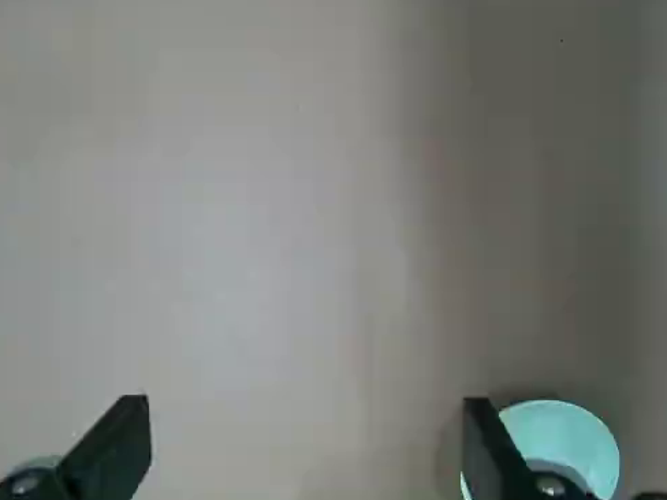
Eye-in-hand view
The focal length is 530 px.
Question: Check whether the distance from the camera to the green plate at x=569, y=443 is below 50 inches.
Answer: Yes

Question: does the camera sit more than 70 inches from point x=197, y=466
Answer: No

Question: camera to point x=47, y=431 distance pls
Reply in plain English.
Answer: I'd estimate 27.0 inches.

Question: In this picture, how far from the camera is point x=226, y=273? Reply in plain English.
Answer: Roughly 25.2 inches.

